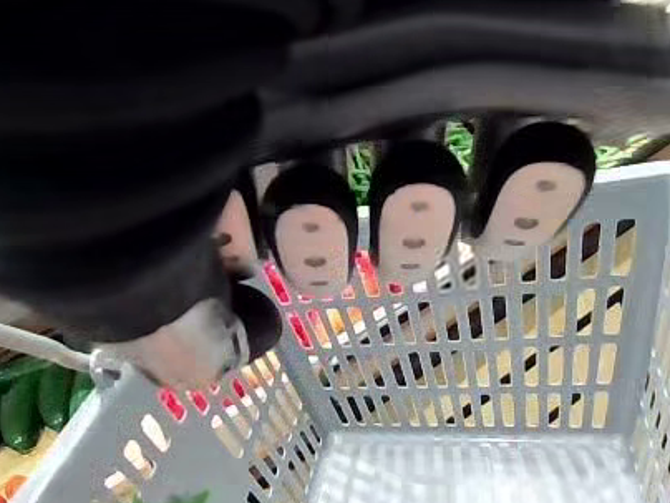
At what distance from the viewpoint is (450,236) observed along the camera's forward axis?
9.6cm

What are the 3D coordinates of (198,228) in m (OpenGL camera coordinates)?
(-0.020, 0.003, -0.072)

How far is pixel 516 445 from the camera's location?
0.350 metres

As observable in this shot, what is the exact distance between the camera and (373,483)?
1.152ft

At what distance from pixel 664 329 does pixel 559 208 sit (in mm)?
212

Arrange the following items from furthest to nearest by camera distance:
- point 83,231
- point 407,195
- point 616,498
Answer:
1. point 616,498
2. point 407,195
3. point 83,231

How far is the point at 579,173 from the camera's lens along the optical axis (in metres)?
0.084

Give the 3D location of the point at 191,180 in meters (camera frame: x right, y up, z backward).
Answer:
(-0.018, 0.009, -0.065)

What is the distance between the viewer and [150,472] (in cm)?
23.4

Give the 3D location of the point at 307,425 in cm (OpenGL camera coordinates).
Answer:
(-2.0, -13.0, -36.4)

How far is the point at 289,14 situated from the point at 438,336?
0.294 meters

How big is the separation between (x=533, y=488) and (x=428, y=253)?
293 mm

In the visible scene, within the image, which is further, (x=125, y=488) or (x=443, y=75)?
(x=125, y=488)

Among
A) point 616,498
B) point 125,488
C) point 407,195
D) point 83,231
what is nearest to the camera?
point 83,231

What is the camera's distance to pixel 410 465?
0.358 m

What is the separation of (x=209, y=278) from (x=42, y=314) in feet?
0.083

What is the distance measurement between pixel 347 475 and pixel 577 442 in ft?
0.527

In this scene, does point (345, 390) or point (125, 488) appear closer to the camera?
point (125, 488)

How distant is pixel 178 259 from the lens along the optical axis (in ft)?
0.241

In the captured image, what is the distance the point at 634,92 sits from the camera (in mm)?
73

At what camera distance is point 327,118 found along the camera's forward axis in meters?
0.078

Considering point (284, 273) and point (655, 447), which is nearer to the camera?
point (284, 273)

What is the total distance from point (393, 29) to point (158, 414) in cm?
22.9
